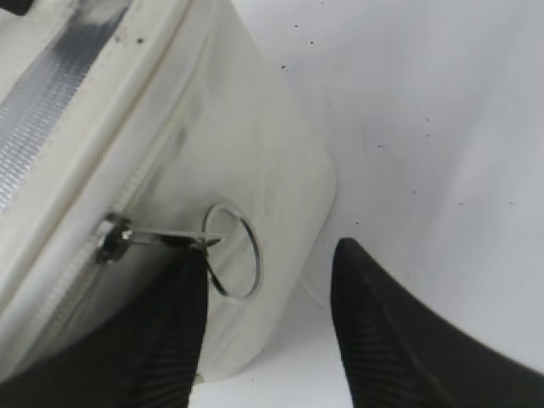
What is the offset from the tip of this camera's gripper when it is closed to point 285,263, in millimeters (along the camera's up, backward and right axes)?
(-7, -59, 6)

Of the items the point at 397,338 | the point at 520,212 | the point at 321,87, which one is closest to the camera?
the point at 397,338

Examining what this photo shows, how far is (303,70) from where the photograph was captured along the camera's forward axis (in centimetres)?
24.5

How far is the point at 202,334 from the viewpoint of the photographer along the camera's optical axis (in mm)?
113

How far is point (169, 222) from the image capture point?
10.6cm

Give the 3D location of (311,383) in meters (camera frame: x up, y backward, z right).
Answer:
(-0.081, -0.175, 0.016)

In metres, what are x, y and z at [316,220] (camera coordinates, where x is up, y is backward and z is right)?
(-0.015, -0.198, 0.020)

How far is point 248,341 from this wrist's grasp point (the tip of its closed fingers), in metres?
0.071

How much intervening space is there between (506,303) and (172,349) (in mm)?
133

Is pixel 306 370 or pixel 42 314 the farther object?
pixel 306 370

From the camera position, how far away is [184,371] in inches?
3.75

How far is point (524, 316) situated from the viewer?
0.511ft

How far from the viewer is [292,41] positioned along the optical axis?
0.257m

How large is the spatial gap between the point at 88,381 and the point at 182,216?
5.3cm

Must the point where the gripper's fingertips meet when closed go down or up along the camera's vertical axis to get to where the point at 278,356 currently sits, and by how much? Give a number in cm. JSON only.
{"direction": "down", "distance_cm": 4.9}

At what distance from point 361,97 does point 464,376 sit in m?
0.178

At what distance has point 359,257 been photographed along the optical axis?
10.4 centimetres

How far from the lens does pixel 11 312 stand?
0.267 ft

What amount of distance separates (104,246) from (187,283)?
0.021m

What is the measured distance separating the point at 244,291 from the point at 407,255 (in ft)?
0.245

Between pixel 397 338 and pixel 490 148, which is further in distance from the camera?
pixel 490 148

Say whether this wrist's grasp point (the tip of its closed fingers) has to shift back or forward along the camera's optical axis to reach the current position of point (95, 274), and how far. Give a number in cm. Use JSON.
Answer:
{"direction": "back", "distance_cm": 3.2}

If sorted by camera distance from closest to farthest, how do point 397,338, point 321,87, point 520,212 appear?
point 397,338 → point 520,212 → point 321,87

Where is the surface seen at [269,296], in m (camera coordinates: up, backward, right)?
(-0.046, -0.177, -0.002)

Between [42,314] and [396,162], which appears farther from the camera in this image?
[396,162]

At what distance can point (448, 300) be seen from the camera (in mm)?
169

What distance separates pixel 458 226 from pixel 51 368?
159 mm
